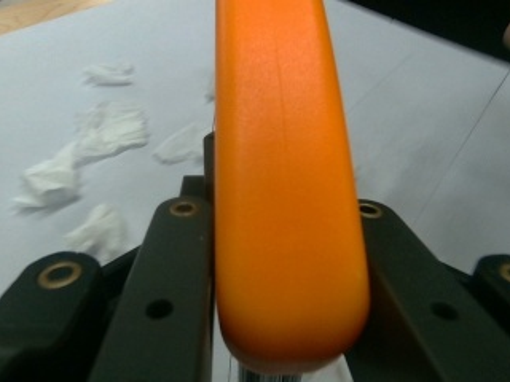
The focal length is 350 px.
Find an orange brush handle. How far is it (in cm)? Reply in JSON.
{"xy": [292, 282], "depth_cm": 6.4}
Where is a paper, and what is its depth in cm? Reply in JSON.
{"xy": [179, 148], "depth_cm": 25.3}
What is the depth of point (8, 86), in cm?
28.3
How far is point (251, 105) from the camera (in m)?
0.08
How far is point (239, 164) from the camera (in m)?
0.07
